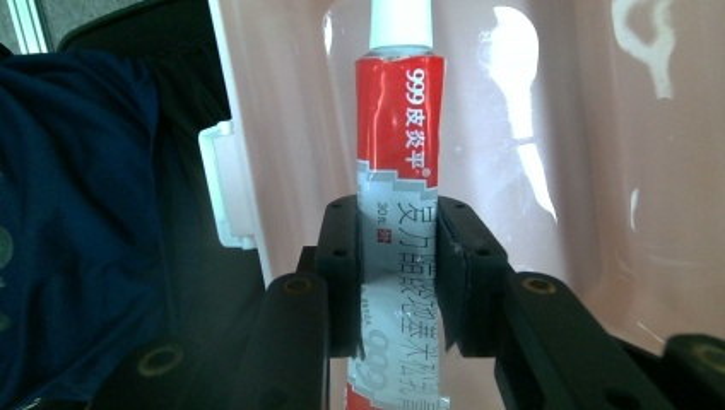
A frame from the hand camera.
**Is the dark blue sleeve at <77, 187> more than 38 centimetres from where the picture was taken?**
no

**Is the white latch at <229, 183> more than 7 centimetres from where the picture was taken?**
yes

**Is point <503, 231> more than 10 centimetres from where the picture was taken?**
yes

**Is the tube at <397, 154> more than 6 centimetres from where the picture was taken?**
yes

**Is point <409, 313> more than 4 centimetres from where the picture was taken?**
yes

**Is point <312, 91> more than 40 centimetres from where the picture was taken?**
no

